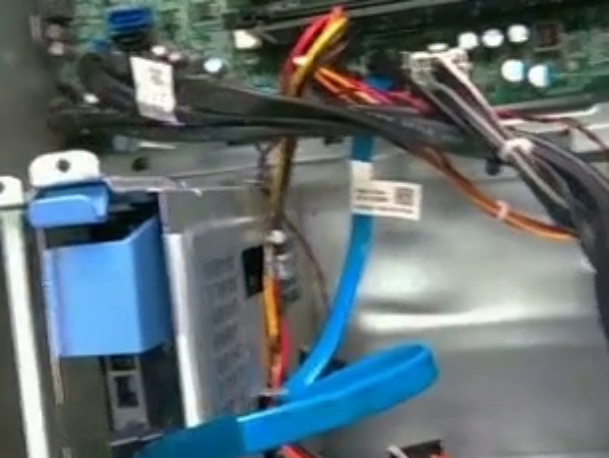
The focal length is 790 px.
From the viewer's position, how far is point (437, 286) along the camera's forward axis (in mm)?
323

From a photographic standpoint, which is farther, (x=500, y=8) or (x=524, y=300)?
(x=524, y=300)

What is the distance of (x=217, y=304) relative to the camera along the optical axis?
0.697ft

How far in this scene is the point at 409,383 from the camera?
0.579 feet

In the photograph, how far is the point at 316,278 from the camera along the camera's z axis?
1.005 ft

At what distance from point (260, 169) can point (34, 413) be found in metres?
0.11

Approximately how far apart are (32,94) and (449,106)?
0.549ft

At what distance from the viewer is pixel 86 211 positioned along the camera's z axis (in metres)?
0.18

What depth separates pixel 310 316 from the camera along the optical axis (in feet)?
0.97

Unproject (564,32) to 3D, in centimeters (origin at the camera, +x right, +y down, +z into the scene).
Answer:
(9.6, -7.2, 28.7)

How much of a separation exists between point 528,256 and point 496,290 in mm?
19

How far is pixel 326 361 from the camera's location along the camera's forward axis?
0.27m

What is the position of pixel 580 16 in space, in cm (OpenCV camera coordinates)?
(10.1, -7.8, 28.7)

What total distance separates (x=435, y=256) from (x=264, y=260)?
0.09 m

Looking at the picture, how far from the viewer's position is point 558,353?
1.032ft

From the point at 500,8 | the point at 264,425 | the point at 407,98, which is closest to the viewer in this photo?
the point at 264,425

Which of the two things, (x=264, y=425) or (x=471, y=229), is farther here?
(x=471, y=229)

